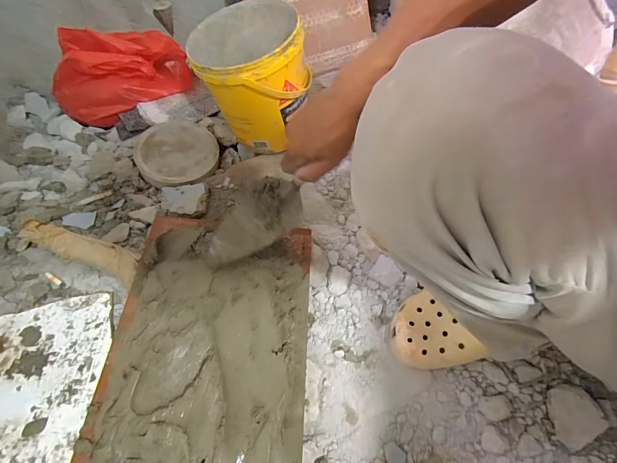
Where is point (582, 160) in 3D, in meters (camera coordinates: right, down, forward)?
(0.111, -0.028, 0.137)

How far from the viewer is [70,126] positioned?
73.9 centimetres

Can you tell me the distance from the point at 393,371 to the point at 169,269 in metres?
0.352

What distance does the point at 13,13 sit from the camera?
68.3 centimetres

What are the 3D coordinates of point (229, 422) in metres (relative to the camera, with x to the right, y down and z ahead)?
(-0.091, 0.221, 0.394)

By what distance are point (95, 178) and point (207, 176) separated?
0.221 m

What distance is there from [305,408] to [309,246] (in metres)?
0.234

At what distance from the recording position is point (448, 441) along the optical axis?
1.451 feet

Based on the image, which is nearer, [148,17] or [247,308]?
[247,308]

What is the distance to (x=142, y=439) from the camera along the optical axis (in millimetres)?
368

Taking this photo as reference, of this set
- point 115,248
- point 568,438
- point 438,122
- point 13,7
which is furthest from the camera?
point 13,7

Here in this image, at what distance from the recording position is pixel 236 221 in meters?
0.487

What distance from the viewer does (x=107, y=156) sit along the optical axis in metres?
0.683

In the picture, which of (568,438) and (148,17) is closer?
(568,438)

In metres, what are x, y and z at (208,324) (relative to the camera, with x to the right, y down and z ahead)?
(-0.131, 0.121, 0.442)

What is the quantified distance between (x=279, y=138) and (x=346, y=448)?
0.501 m

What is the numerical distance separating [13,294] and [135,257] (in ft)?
0.543

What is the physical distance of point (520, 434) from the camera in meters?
0.439

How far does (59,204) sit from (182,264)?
298 mm

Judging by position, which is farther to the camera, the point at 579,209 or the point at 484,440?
the point at 484,440

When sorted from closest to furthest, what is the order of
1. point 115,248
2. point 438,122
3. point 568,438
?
point 438,122
point 568,438
point 115,248

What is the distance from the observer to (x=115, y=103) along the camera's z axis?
0.717 metres

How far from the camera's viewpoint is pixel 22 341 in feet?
1.429
